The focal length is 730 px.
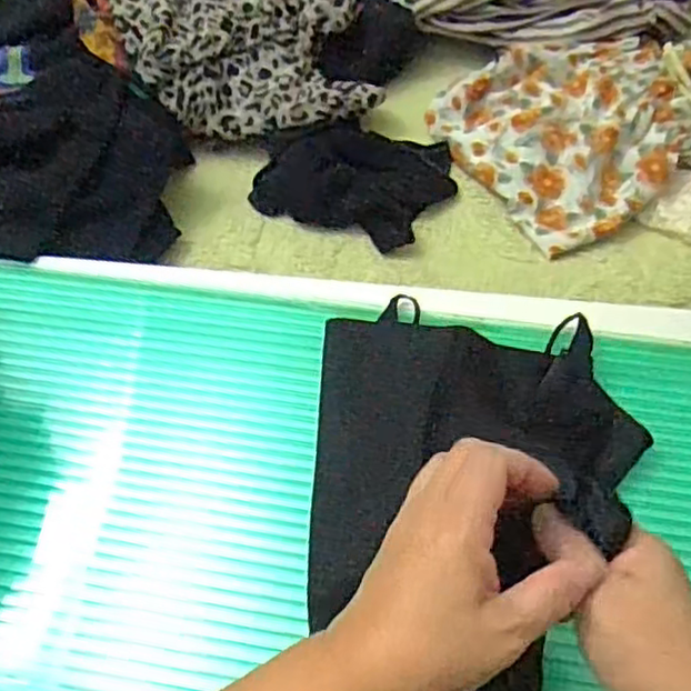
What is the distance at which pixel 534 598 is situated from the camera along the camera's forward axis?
308 mm

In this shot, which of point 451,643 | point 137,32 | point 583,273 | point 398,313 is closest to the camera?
point 451,643

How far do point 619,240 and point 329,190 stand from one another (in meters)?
0.279

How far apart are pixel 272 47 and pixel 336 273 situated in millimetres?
253

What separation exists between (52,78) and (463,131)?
41.3 cm

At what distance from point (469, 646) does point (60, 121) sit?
0.591 meters

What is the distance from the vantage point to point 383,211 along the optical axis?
0.708m

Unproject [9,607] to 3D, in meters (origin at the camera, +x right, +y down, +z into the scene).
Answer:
(-0.334, 0.260, 0.725)

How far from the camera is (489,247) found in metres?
0.690

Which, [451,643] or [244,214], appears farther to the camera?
[244,214]

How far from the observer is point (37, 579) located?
0.736m

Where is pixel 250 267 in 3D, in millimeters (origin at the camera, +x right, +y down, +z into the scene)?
(-90, -75, 695)

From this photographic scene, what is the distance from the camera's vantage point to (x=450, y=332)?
1.920 ft

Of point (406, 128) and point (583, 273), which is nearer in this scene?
point (583, 273)

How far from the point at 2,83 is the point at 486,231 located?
0.500m

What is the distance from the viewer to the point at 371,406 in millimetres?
541

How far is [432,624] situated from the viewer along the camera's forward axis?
296 millimetres

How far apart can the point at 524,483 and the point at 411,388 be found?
214 millimetres

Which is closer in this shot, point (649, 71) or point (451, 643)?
point (451, 643)

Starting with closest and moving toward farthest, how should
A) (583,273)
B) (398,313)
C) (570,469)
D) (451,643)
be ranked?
(451,643) < (570,469) < (398,313) < (583,273)

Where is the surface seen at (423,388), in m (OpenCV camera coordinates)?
(0.058, 0.032, 0.545)

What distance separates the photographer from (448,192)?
0.728 m

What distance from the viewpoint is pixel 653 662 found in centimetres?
30.1
